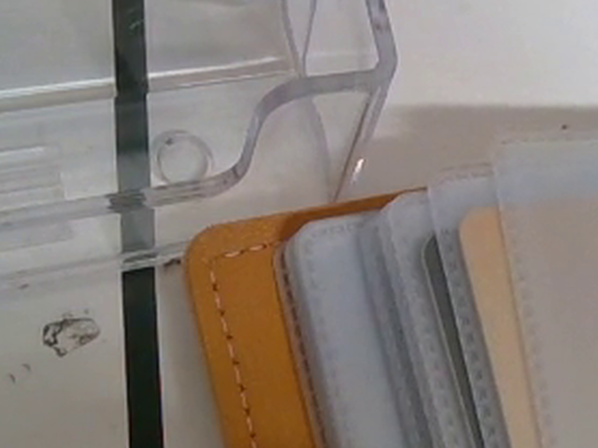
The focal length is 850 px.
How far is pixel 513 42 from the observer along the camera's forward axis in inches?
4.97

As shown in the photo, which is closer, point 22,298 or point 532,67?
point 22,298

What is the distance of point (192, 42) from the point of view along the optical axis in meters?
0.117

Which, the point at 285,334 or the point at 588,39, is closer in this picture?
the point at 285,334

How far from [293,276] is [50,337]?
29 mm

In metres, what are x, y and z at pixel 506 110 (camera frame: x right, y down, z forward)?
(0.030, -0.016, 0.123)

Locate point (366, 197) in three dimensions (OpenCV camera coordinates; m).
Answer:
(0.009, -0.003, 0.114)

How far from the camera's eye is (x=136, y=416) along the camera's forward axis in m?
0.101

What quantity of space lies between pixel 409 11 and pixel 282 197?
0.113ft

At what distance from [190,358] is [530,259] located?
0.140ft

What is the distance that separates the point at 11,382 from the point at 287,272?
34 millimetres

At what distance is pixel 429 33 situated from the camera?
0.407 ft

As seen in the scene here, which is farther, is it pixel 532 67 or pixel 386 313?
pixel 532 67

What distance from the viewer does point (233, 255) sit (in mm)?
104

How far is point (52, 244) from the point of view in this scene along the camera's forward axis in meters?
0.105

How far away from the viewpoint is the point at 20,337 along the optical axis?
0.102 m

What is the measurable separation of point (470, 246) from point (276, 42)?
0.133ft

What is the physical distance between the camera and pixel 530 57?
126 millimetres

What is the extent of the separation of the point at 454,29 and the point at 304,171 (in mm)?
32

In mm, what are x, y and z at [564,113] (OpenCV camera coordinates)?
(39, -16, 124)

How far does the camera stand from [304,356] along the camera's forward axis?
100mm
